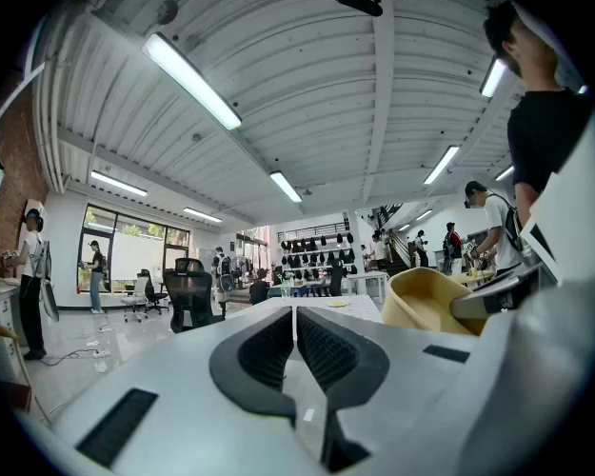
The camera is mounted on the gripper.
From the lens, pixel (376, 295) is about 3.77 metres away.
Seen from the camera, pixel (235, 304) lies at a depth of 4.22 metres.
The distance between the lens and pixel (283, 198) is 3.89 metres.
The depth of pixel (338, 196) is 4.02 metres.
